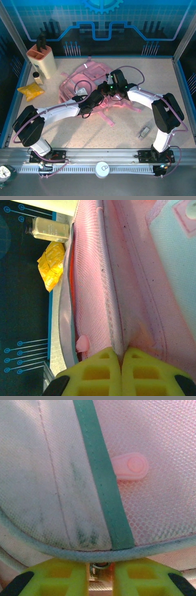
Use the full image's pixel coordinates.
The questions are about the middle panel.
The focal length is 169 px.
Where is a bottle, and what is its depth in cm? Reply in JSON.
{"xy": [49, 229], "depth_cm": 41.9}
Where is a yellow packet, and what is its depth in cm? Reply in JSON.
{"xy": [53, 265], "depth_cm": 45.3}
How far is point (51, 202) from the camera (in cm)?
37.2
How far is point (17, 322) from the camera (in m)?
0.590
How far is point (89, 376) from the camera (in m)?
0.070
